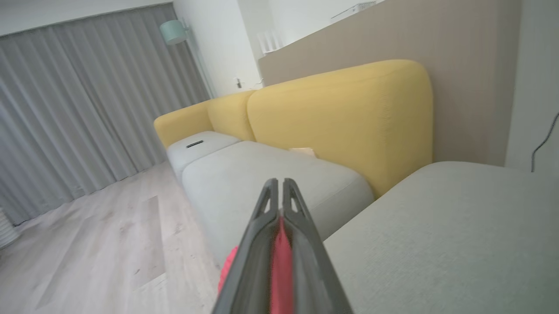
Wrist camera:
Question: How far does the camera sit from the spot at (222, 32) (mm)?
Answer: 2051 millimeters.

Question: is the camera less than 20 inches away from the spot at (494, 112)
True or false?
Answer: False.

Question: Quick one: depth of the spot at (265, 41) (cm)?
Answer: 175.5 centimeters.

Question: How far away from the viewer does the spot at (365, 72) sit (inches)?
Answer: 28.7 inches.

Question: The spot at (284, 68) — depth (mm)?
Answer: 1509 millimeters.

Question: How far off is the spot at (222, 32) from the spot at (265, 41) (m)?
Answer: 0.591 meters.

